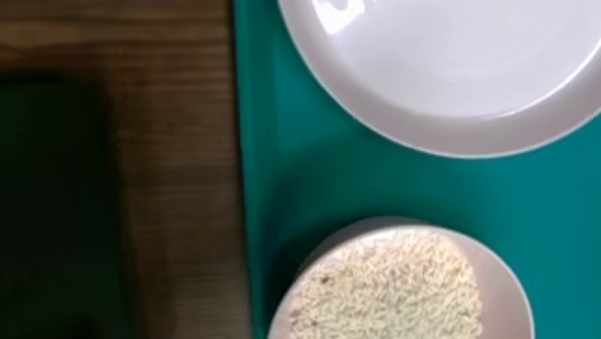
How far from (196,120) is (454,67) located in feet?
0.40

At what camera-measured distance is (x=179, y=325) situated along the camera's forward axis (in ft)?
1.02

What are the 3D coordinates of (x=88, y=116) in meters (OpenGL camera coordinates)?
(-0.093, 0.024, -0.277)

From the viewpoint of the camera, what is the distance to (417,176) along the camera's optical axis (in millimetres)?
295

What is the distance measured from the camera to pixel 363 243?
29.4cm

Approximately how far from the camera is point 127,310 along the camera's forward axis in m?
0.30

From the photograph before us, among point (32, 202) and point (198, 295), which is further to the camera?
point (198, 295)

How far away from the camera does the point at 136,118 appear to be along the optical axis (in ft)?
0.93

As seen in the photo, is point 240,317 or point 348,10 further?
point 240,317

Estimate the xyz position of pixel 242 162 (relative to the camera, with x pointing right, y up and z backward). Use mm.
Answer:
(-26, 4, -286)

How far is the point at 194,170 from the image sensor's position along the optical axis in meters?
0.29

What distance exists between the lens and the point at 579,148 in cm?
29.6

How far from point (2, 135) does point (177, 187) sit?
0.256ft

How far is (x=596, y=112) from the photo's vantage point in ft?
0.89

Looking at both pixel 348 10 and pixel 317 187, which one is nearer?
pixel 348 10

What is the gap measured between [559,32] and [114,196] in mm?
223

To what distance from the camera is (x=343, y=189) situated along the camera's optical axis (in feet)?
0.97

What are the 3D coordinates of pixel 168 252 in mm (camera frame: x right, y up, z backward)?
(-62, -39, -300)

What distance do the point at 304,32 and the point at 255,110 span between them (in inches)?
1.61

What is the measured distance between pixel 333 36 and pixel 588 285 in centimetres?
19.3

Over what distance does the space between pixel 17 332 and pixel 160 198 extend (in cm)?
9.2
